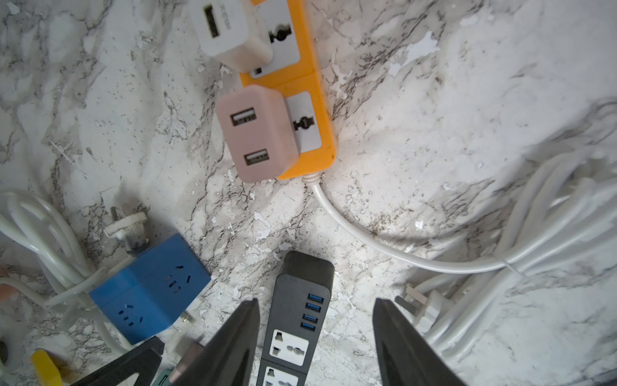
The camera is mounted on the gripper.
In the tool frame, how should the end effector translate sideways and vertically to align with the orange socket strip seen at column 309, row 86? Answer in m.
0.001 metres to the left, then 0.082 metres up
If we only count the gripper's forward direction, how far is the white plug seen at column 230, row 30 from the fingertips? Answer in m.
0.057 metres
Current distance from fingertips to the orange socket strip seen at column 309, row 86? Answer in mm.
116 millimetres
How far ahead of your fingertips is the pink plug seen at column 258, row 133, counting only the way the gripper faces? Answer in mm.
39 millimetres
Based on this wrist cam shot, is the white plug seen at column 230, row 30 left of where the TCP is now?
Yes
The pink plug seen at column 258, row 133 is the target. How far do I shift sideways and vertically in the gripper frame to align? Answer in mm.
25 millimetres to the left, then 65 millimetres up
